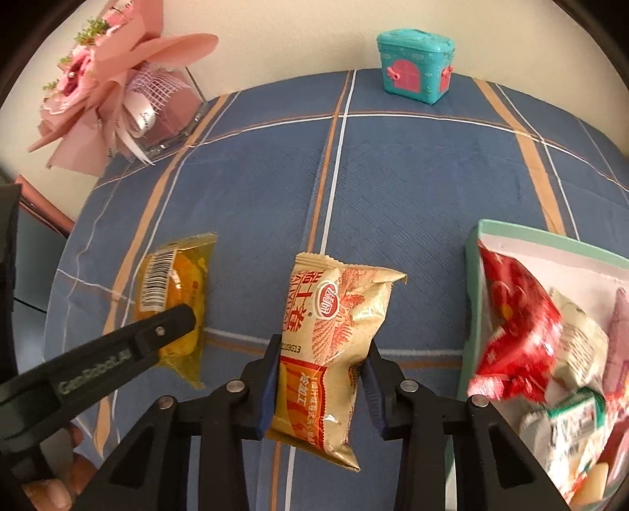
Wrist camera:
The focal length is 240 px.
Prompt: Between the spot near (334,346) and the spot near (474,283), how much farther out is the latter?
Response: ~1.1 inches

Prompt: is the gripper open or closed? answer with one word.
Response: open

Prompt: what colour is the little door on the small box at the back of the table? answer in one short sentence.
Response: the little door is pink.

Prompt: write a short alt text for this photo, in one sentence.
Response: a black gripper reaches toward a snack packet on a blue checked tablecloth, with a tray of other packets to the right.

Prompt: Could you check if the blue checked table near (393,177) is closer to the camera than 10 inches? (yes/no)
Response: yes

